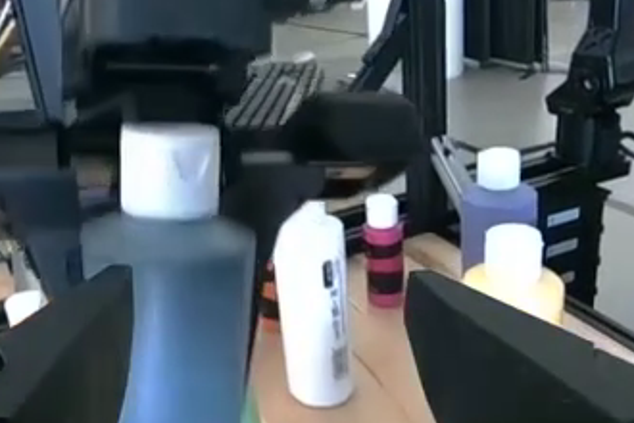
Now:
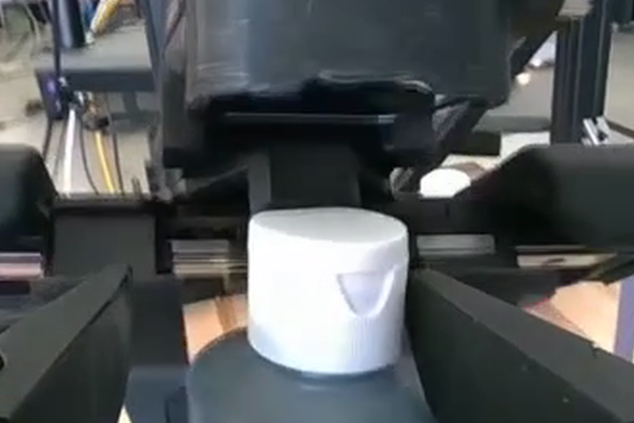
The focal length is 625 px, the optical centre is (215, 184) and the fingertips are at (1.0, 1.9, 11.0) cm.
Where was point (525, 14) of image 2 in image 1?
[281, 1]
